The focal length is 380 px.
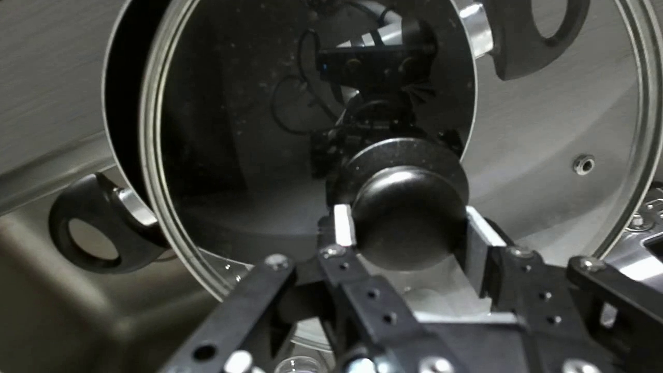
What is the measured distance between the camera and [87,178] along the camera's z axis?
268 millimetres

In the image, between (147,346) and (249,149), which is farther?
(147,346)

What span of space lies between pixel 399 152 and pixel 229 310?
9.0cm

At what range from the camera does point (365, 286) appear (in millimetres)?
100

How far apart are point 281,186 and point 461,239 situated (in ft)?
0.38

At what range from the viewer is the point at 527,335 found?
0.09 m

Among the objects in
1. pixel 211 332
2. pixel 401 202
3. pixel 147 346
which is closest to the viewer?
pixel 211 332

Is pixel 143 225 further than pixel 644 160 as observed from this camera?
Yes

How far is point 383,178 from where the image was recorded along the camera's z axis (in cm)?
14.4

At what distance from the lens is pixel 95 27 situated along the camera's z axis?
30.1cm

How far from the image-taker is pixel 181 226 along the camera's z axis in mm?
217

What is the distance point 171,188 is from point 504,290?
0.570 ft

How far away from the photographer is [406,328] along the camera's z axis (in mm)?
84

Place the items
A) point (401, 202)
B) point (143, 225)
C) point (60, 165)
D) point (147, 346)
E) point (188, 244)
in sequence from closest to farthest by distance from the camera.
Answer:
point (401, 202)
point (188, 244)
point (143, 225)
point (60, 165)
point (147, 346)

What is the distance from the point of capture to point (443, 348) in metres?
0.08

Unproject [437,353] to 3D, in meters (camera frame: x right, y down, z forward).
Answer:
(0.021, 0.033, 0.075)

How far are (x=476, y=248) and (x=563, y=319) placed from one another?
0.186 feet

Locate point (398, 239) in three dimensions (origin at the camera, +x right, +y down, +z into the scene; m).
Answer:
(0.025, 0.020, 0.147)

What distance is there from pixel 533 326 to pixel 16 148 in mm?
422

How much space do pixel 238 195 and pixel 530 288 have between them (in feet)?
0.58

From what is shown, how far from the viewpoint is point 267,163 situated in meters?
0.23

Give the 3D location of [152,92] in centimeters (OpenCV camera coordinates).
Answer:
(-8.6, -4.6, 18.2)

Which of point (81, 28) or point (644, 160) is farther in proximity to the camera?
point (81, 28)
